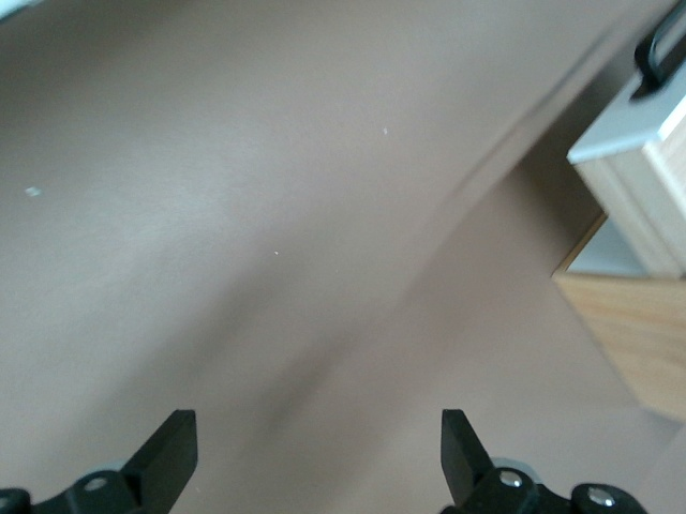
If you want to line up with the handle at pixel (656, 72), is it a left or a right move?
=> Right.
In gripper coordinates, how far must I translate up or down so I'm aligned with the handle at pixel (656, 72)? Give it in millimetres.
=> Up by 199 mm.
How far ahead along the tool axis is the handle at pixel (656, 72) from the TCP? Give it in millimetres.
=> About 186 mm.
